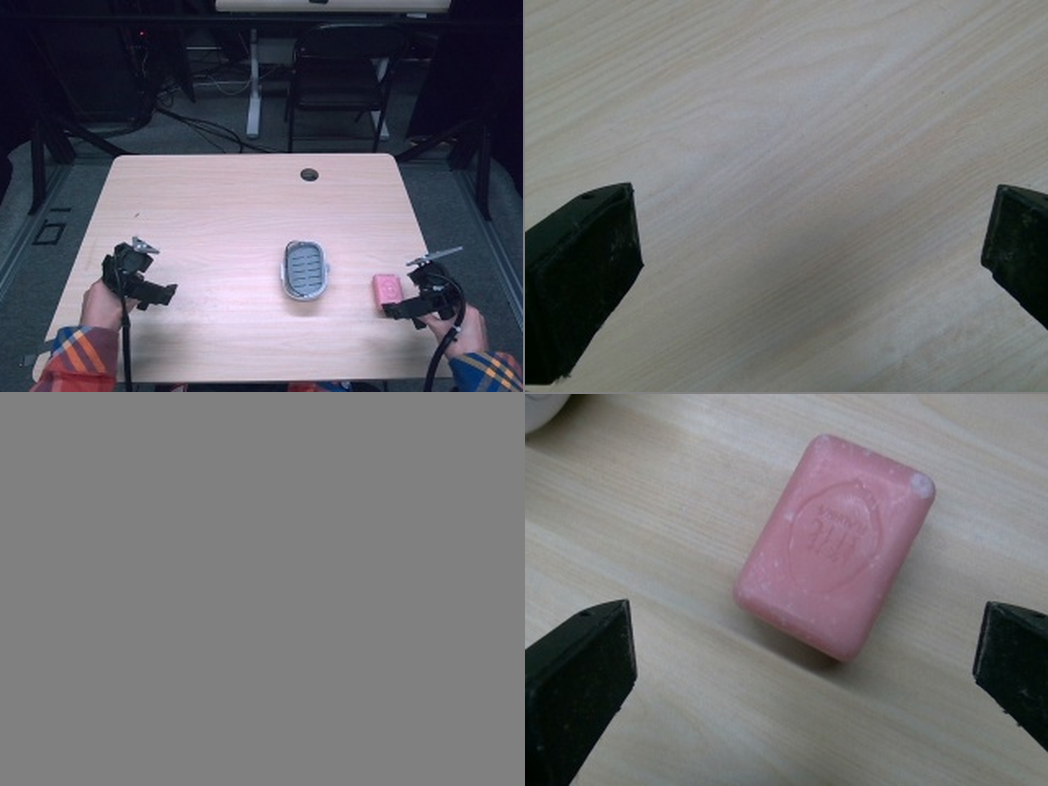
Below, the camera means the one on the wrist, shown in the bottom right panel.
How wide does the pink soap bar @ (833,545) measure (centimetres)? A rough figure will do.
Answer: Roughly 5 cm
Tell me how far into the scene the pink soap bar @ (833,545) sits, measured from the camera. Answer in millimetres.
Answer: Roughly 127 mm
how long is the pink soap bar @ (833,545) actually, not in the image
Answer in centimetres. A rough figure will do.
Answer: Roughly 7 cm
